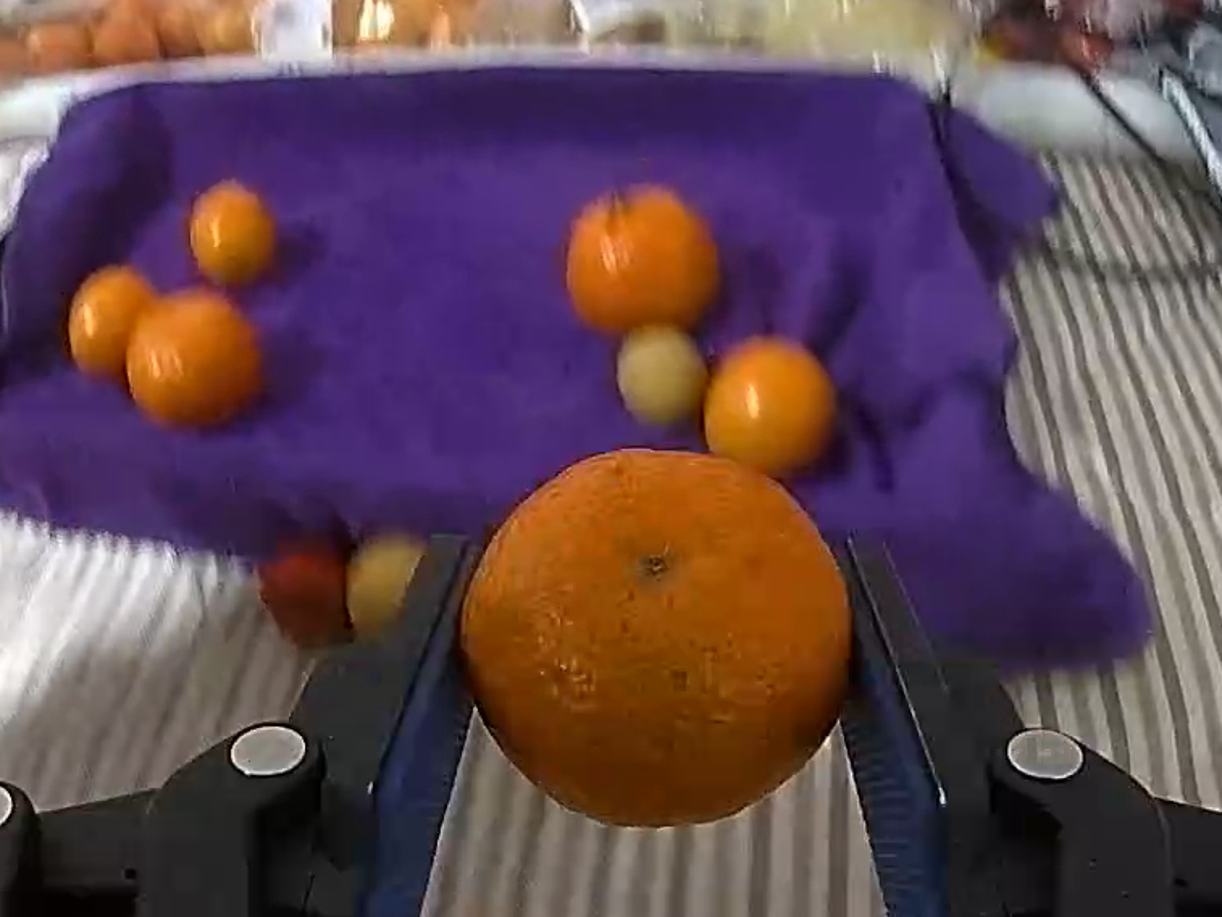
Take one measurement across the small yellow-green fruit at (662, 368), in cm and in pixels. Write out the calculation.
Real size ~ 2.6 cm
Edges: (658, 426), (665, 326)
Size in the image = sqrt((665 - 658)**2 + (426 - 326)**2) = 100 px
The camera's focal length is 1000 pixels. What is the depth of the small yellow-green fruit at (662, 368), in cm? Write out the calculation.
Depth = focal length * real size / size in the image = 1000 * 2.6 / 100 = 26.0 cm
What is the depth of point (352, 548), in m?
0.23
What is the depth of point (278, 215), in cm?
36.3
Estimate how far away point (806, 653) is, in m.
0.10
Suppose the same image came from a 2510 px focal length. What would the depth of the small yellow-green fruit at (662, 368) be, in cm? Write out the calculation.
Depth = focal length * real size / size in the image = 2510 * 2.6 / 100 = 65.3 cm
